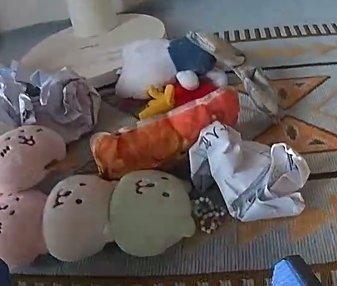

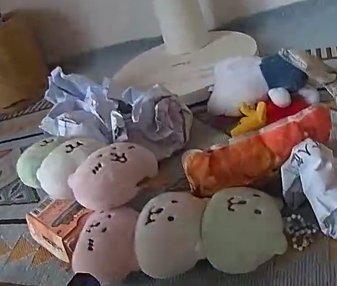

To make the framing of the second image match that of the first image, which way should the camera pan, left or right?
right
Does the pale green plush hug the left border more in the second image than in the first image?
no
